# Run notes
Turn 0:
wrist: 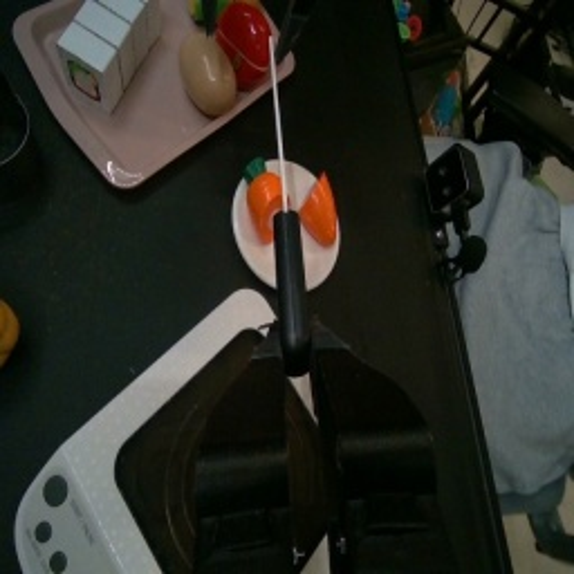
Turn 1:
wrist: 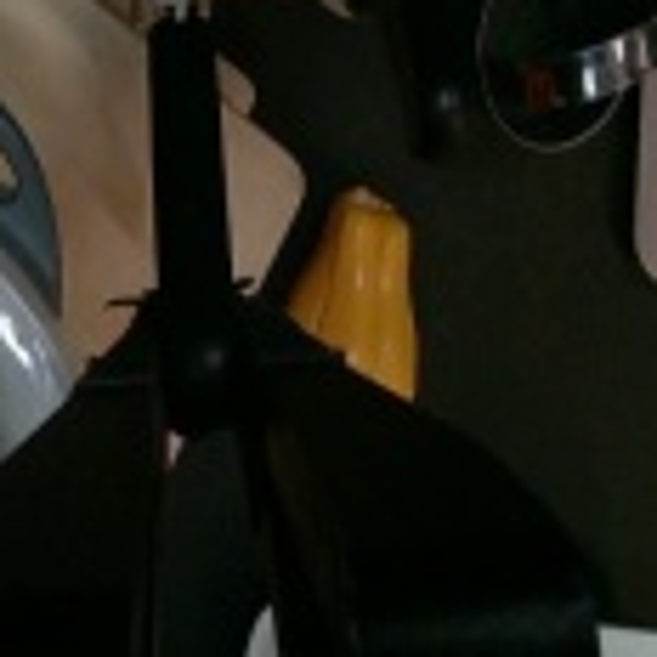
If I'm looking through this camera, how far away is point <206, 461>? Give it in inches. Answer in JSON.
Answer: {"answer_in": 14.3}
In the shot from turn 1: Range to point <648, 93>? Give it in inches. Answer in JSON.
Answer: {"answer_in": 13.7}
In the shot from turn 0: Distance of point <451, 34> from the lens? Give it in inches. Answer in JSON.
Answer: {"answer_in": 31.8}
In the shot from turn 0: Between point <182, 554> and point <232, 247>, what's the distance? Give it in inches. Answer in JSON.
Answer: {"answer_in": 6.6}
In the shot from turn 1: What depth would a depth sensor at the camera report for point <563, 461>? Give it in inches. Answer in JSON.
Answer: {"answer_in": 15.5}
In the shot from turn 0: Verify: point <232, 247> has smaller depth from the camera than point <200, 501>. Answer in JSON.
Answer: {"answer": false}
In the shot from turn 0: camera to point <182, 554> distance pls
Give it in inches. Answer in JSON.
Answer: {"answer_in": 7.9}
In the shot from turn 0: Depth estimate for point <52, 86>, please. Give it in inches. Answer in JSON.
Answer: {"answer_in": 10.9}
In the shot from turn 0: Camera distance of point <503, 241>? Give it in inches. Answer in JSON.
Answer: {"answer_in": 17.3}
